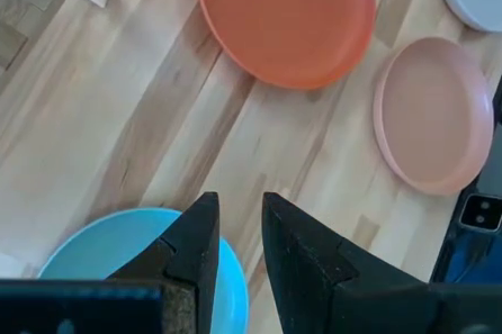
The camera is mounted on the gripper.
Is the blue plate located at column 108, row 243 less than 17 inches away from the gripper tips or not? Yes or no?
Yes.

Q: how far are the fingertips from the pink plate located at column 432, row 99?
Close to 17.3 inches.

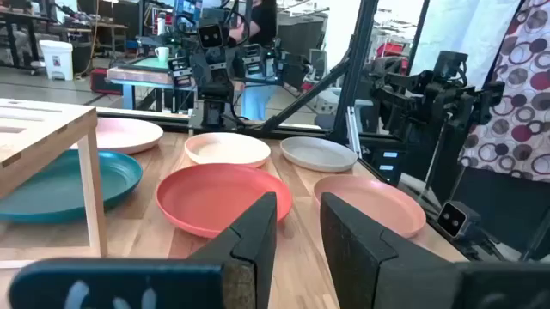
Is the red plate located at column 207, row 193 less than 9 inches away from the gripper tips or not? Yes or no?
No.

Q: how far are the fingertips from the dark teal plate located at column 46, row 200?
Close to 17.0 inches.

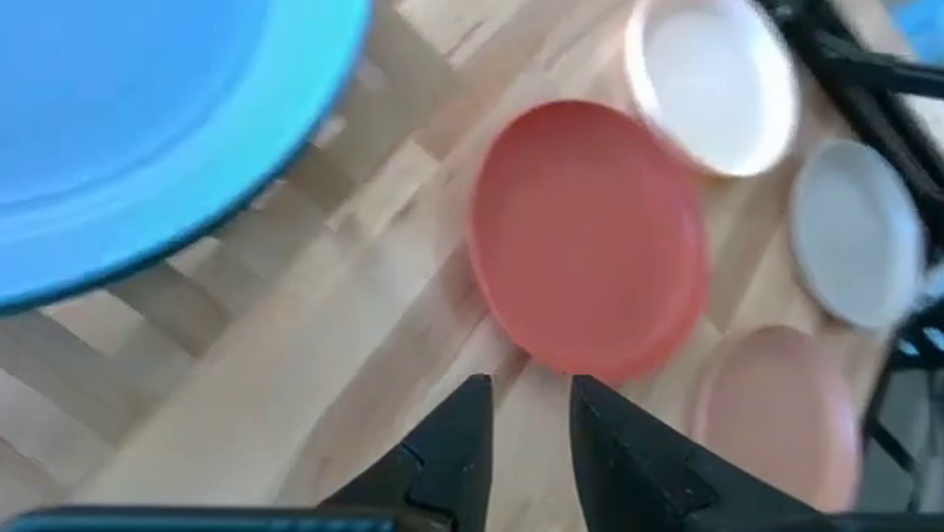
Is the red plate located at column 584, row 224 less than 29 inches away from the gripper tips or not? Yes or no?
Yes.

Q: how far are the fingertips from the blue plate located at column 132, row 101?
Close to 4.9 inches.

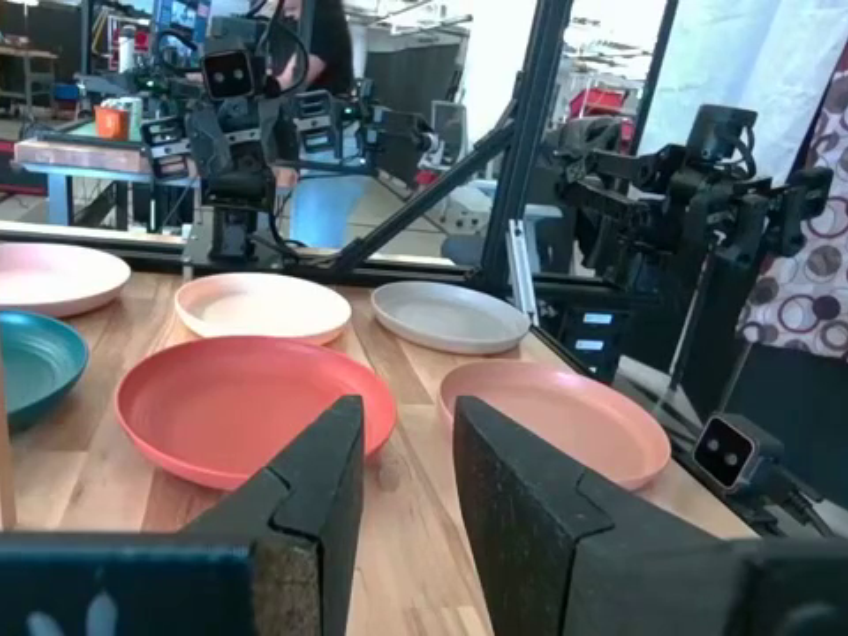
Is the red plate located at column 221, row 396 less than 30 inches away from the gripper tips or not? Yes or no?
Yes.

